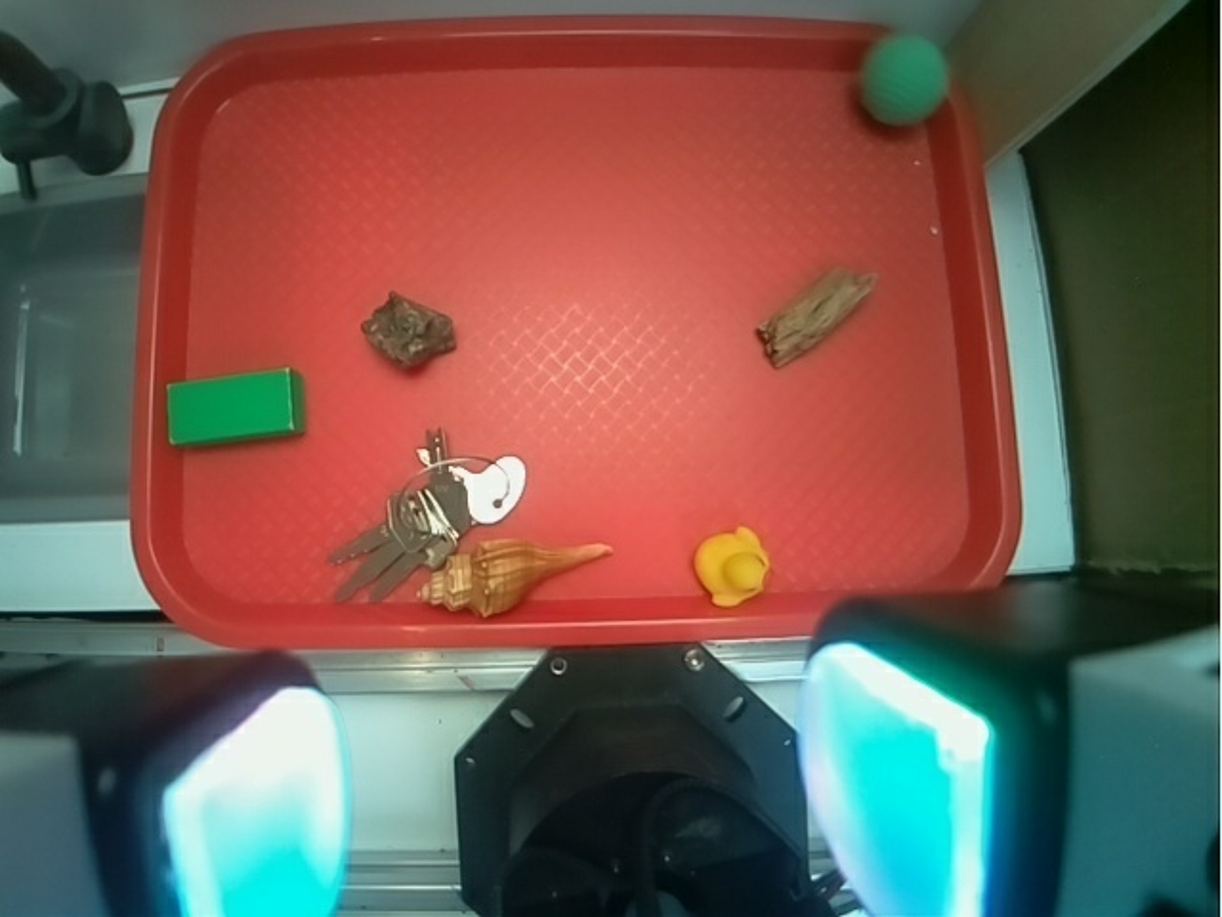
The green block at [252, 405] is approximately 3.0 cm in width.
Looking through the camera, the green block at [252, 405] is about 28.2 cm away.
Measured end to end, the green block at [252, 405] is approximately 6.3 cm.
